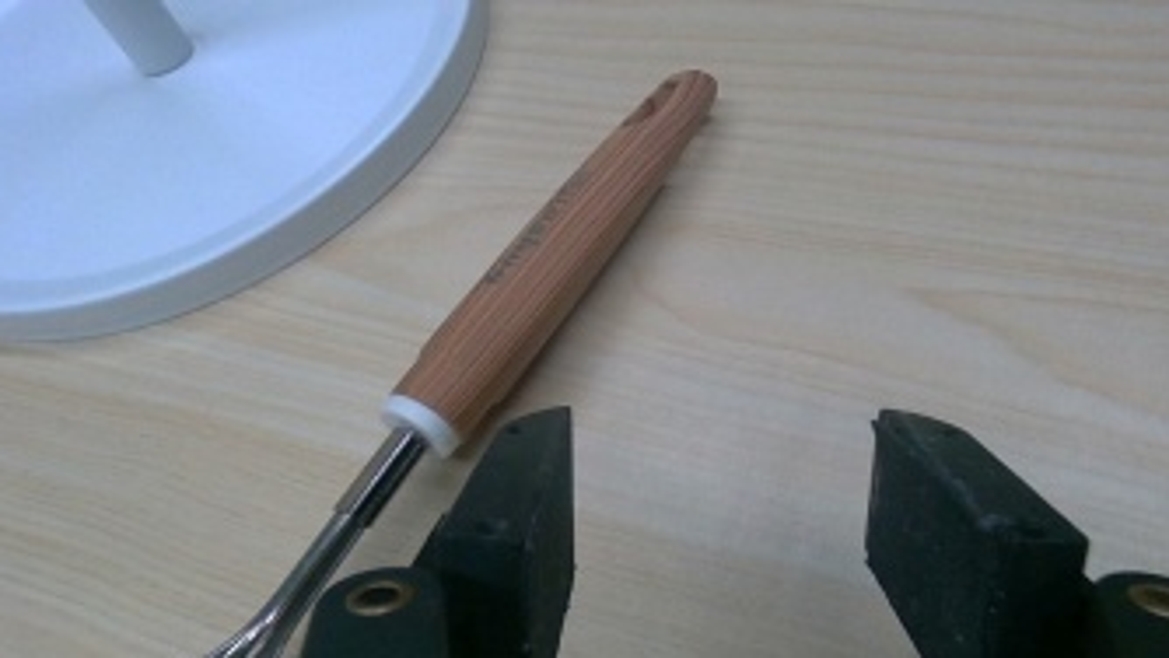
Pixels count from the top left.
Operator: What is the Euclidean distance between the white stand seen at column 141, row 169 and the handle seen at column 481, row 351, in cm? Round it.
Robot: 14 cm
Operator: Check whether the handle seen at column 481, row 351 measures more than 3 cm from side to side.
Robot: no
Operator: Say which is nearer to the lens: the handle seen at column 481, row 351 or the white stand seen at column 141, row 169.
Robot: the handle
